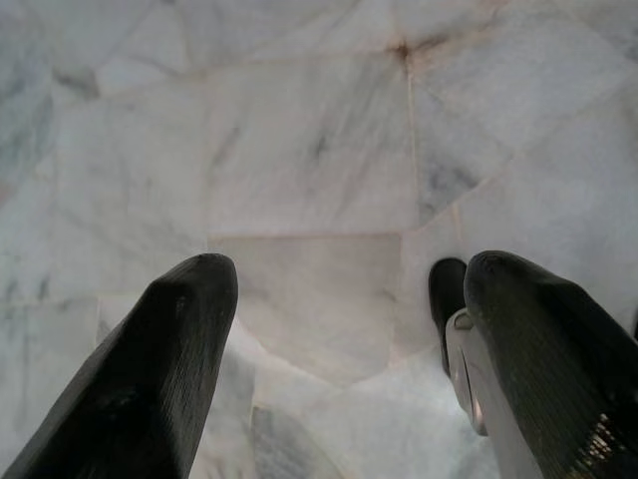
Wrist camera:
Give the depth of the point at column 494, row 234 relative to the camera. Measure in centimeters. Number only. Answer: 65.2
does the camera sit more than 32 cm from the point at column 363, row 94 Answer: yes
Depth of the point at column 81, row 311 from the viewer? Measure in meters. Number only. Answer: 0.821
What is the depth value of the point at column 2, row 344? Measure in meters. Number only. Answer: 0.848
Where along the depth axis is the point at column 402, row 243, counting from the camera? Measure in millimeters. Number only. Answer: 676
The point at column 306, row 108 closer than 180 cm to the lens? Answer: yes
